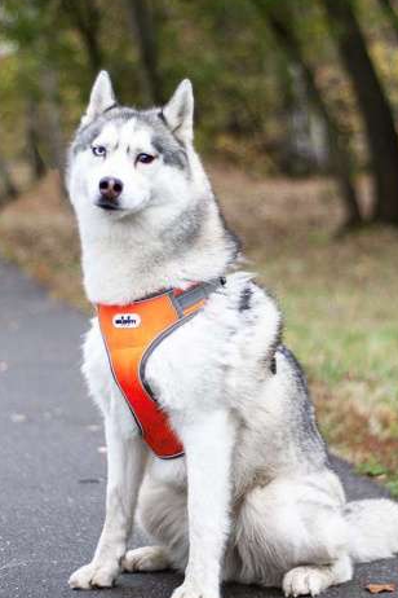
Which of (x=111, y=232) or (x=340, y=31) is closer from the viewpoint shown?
(x=111, y=232)

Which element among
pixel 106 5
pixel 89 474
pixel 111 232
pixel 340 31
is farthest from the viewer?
pixel 106 5

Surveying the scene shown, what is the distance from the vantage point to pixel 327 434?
25.4 ft

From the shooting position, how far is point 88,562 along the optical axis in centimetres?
516

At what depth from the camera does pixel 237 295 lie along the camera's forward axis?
479 centimetres

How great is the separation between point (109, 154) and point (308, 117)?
121 ft

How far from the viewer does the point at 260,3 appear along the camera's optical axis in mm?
22020

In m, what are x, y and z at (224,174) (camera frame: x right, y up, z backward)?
(0.92, 4.57, -41.07)

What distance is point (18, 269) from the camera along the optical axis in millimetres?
19272

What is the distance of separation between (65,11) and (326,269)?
884cm

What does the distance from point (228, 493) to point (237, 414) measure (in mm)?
322

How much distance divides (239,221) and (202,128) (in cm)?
844

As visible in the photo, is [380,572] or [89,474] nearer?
[380,572]

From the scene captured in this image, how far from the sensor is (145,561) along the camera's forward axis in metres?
5.11

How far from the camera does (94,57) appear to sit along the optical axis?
2343 cm

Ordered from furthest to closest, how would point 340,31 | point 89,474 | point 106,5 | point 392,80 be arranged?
point 392,80
point 106,5
point 340,31
point 89,474

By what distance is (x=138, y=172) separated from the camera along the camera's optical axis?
452 cm

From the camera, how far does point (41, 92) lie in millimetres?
32807

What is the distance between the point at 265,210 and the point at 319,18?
6041 mm

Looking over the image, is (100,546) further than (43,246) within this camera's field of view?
No

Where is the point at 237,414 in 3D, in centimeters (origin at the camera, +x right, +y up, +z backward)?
(16, -47, -462)

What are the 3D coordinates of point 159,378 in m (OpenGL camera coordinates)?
(-0.16, -0.31, -4.44)

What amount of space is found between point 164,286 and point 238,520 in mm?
1040
